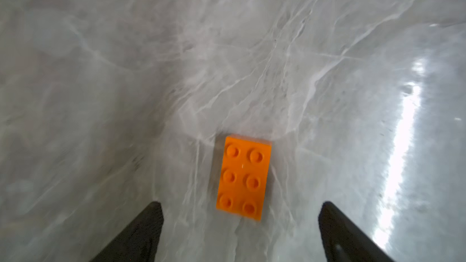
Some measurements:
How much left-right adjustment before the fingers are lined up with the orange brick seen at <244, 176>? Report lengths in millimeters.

right by 3

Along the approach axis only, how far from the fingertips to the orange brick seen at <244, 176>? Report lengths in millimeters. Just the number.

33

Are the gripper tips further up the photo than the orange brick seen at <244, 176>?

no

